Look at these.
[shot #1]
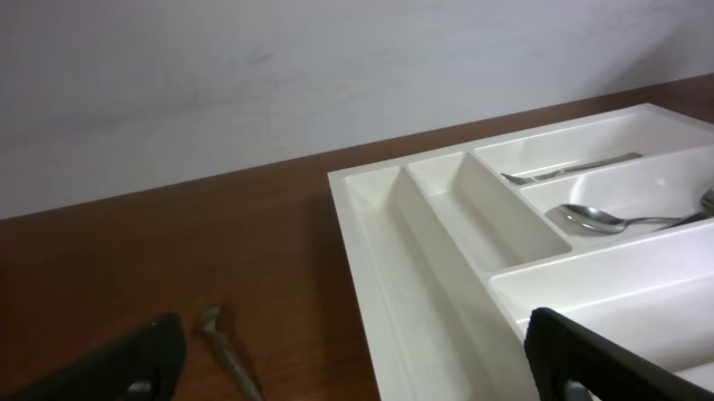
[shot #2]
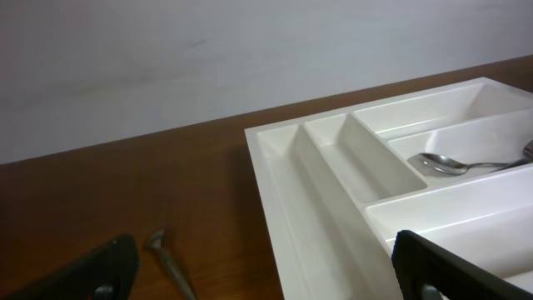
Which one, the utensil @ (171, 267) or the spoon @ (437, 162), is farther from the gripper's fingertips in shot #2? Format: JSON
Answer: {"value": "spoon"}
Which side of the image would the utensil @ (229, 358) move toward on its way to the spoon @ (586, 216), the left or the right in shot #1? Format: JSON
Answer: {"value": "right"}
